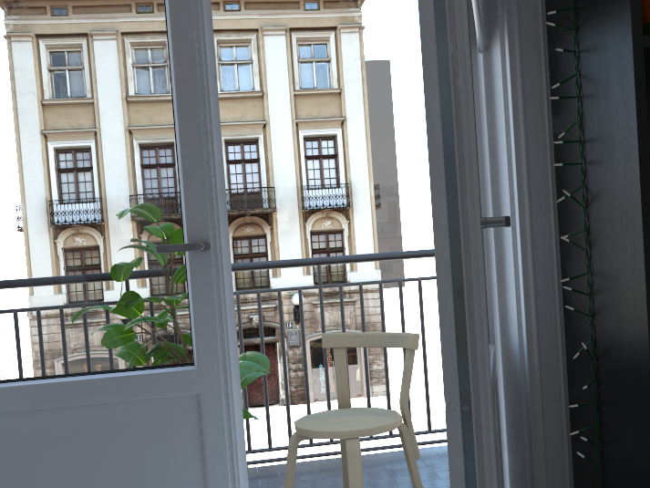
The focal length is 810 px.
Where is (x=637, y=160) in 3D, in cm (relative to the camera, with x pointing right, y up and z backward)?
(52, 14, -134)

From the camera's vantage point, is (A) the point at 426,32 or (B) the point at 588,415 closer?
(A) the point at 426,32

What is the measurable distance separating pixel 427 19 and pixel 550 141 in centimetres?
53

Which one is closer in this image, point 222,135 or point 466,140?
point 466,140

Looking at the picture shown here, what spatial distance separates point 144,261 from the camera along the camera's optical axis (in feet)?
5.75

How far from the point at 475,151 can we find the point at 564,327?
60 centimetres

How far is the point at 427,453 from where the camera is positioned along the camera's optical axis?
3888 mm

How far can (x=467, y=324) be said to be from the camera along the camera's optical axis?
125cm

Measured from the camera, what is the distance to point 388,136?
149ft

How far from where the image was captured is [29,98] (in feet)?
5.67

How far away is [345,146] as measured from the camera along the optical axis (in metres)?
24.4

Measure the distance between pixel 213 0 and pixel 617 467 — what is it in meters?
24.0

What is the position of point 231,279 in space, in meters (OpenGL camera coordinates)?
(-0.21, -0.08, -1.81)

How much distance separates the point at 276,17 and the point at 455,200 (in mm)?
23864

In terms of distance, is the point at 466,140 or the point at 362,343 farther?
the point at 362,343

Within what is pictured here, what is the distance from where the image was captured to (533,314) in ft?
5.53

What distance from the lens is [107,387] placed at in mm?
1724

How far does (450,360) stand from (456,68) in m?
0.46

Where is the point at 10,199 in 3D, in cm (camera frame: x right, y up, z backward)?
(-66, 9, -172)

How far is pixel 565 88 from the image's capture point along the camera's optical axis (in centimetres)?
160

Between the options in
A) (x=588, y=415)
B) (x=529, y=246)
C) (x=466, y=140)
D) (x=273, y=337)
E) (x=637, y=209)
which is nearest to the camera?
(x=466, y=140)

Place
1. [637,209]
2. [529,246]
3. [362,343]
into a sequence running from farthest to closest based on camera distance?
[362,343]
[529,246]
[637,209]

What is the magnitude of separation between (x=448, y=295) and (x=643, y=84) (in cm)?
48
